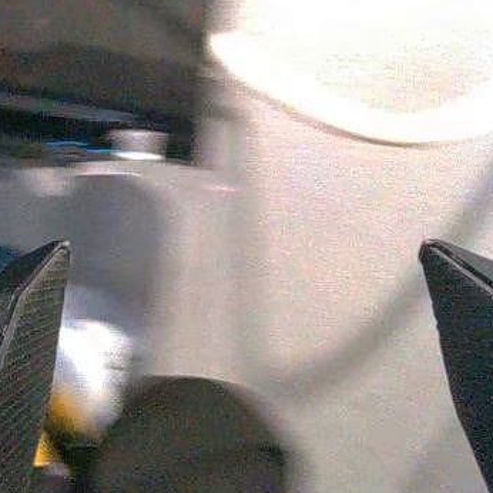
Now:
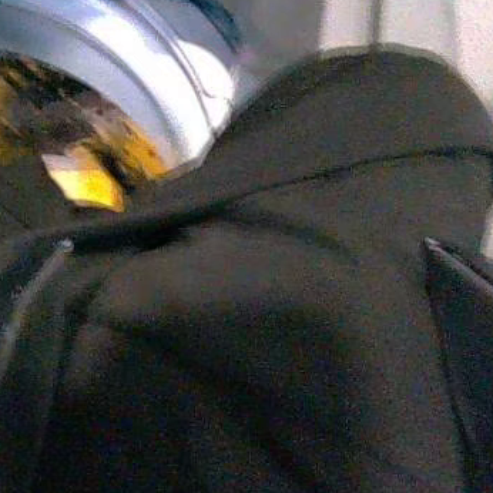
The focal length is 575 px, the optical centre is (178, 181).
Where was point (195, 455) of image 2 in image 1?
out of view
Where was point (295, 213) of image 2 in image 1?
out of view
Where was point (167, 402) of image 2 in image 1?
out of view
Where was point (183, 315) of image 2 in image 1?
out of view
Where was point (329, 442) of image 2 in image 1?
out of view
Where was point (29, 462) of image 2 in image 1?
on the gripper
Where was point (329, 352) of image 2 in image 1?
out of view
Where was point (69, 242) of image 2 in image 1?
on the gripper
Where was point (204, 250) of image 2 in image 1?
out of view
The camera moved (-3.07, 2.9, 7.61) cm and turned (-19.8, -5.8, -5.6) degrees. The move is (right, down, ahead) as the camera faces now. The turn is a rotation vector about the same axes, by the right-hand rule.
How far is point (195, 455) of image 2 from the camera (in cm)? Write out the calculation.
Match in image 1: out of view, so can't triangulate
Depth ≈ 8.7 cm
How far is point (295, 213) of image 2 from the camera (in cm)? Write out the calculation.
Match in image 1: out of view, so can't triangulate
Depth ≈ 11.2 cm
